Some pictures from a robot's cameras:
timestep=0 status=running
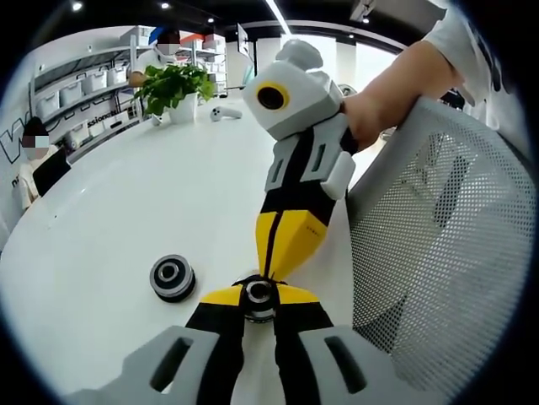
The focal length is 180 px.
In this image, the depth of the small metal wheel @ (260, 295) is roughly 0.126 m.
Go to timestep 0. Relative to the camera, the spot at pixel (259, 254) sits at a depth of 0.125 m.
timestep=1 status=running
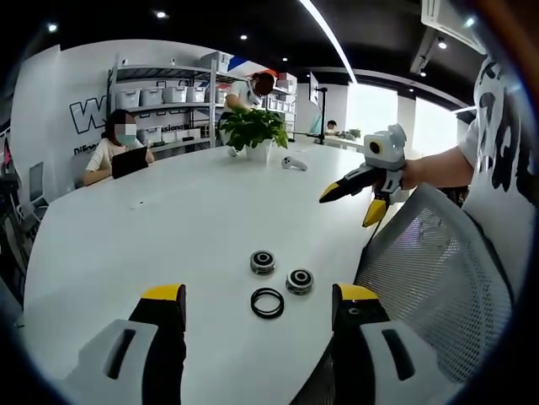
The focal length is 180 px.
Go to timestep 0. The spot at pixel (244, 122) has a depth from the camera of 0.592 m.
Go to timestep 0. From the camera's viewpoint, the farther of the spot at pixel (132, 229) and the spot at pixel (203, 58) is the spot at pixel (203, 58).
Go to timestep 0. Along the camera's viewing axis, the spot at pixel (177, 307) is 0.122 m out.
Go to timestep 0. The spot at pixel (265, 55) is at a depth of 3.836 m.
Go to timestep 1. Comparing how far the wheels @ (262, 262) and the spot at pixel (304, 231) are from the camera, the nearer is the wheels @ (262, 262).
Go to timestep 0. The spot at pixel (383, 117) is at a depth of 0.160 m.
